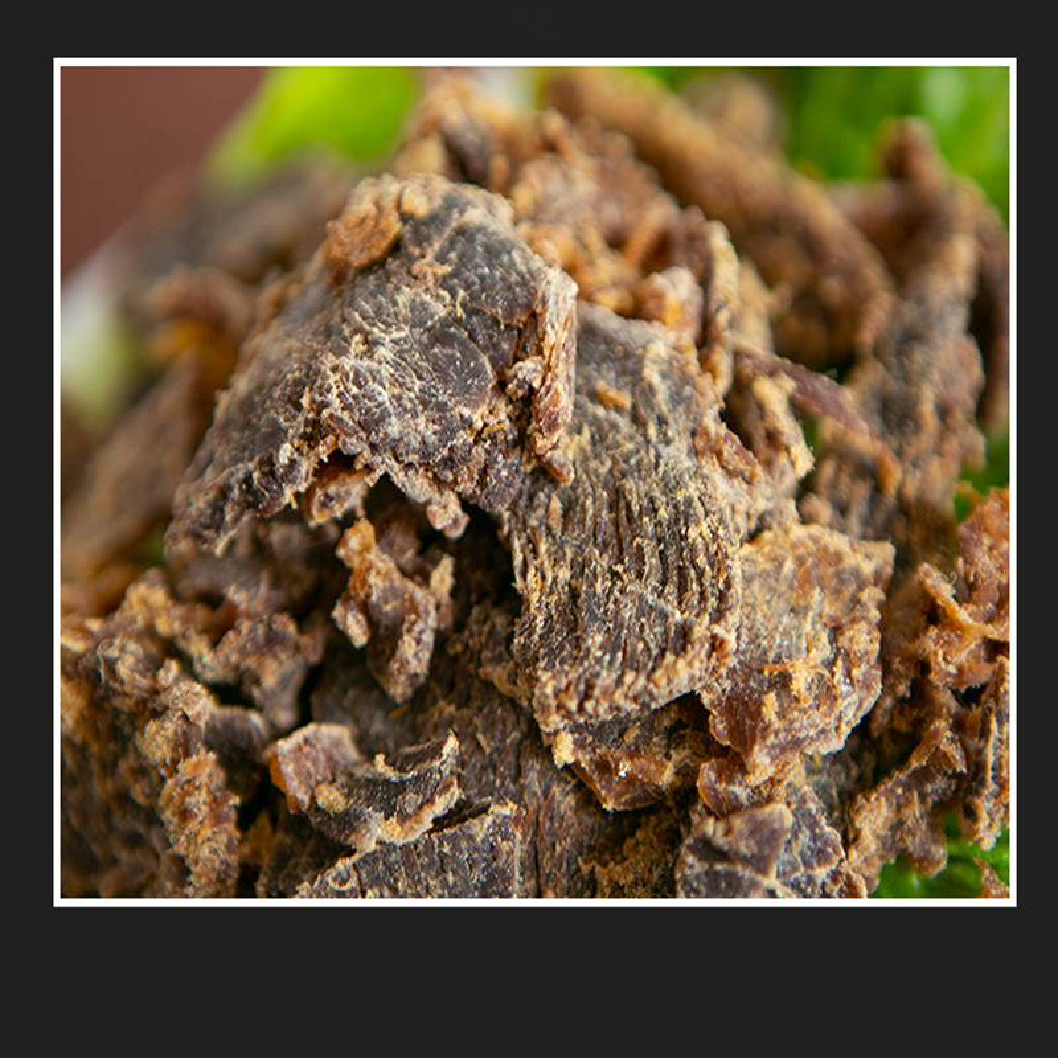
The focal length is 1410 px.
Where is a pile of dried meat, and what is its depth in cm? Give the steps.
Position in the image: (549, 520)
Edges: (66, 639), (1005, 401)
Size in the image = sqrt((1005 - 66)^2 + (639 - 401)^2) = 969 px
True size ≈ 10.0 cm
Depth = focal length * true size / size in the image = 1410 * 10.0 / 969 = 14.6 cm
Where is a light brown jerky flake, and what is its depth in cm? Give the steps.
Position in the image: (913, 385)
Edges: (897, 564), (917, 127)
Size in the image = sqrt((917 - 897)^2 + (564 - 127)^2) = 437 px
True size ≈ 4.9 cm
Depth = focal length * true size / size in the image = 1410 * 4.9 / 437 = 15.8 cm
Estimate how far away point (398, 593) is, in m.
0.144
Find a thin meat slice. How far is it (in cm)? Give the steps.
Position in the image: (630, 533)
Edges: (606, 716), (657, 327)
Size in the image = sqrt((657 - 606)^2 + (716 - 327)^2) = 392 px
True size ≈ 3.9 cm
Depth = focal length * true size / size in the image = 1410 * 3.9 / 392 = 14.0 cm
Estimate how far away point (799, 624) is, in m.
0.139
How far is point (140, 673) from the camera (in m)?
0.147
